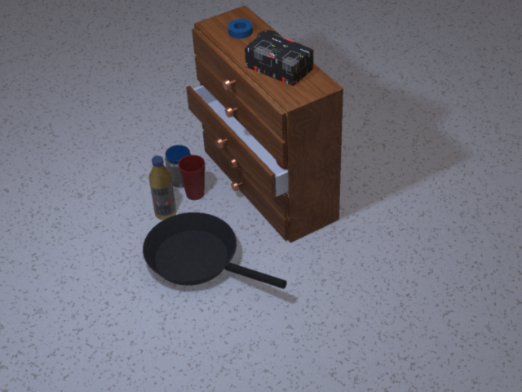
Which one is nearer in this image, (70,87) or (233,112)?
(233,112)

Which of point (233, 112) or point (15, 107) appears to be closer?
point (233, 112)

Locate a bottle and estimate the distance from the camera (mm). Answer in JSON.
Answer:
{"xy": [161, 189], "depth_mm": 2317}

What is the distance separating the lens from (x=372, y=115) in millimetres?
2686

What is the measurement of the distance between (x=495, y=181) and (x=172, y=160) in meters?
0.89

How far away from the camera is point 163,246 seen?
231.7cm

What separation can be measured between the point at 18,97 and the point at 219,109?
0.76m

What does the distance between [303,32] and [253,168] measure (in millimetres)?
969

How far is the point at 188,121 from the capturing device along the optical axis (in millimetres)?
2700

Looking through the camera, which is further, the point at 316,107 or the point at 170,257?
the point at 170,257

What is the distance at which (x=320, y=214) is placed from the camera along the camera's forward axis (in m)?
2.31

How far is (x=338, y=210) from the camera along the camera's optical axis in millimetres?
2341

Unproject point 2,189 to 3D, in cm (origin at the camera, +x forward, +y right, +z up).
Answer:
(250.8, -73.1, 2.0)

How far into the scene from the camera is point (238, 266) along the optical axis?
2.19 metres

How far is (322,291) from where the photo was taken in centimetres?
219.1

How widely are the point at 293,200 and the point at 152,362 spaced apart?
1.720 ft

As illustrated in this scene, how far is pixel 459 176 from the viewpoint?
2474 mm

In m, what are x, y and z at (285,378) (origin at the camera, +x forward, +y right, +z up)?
(2.008, 0.054, -0.412)
